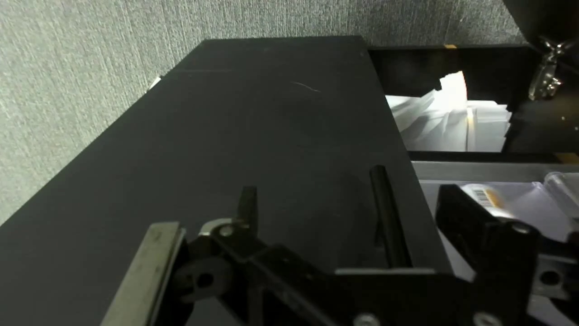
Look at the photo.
Say the depth of the point at (248, 298).
Approx. 0.100 m.
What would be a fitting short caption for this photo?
Gripper over a dark cabinet surface
In this photo, does the dark bar handle at pixel (389, 218) lie less than 0.3 m from the point the shot was taken from?
Yep.
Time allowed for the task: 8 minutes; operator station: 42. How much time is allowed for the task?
8 minutes
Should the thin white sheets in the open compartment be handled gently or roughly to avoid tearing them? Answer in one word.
Gently
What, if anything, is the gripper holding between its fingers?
Nothing clearly visible
